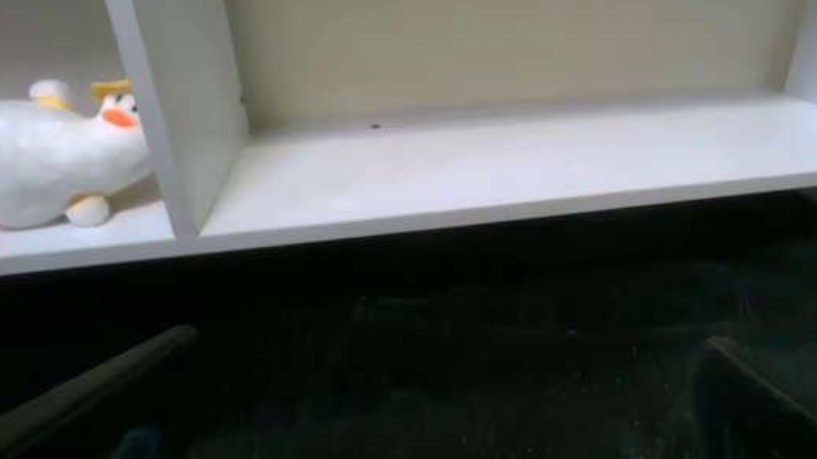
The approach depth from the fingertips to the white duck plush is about 7.0 inches.
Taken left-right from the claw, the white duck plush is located 9.2 inches to the left.
